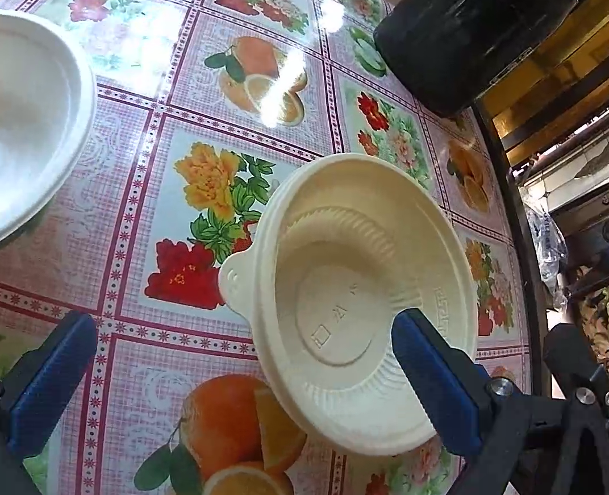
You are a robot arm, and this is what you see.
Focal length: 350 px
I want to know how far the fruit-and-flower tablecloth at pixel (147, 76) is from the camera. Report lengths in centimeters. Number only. 17.8
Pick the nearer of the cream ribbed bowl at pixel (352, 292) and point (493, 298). cream ribbed bowl at pixel (352, 292)
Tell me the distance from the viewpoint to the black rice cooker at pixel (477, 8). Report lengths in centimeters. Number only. 26.1
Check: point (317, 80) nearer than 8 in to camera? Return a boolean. false
